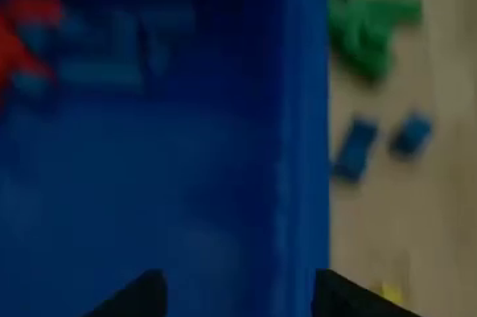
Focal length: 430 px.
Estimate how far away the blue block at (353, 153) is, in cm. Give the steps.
Actual size ≈ 6.1 cm
Edge pixels: (344, 177), (368, 121)
Apparent size = √((368 - 344)² + (177 - 121)²) = 61 px
Depth = focal length × actual size / apparent size = 430 × 6.1 / 61 = 43.0 cm
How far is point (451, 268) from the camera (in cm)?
40.0
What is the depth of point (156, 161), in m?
0.437
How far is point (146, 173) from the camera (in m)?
0.432
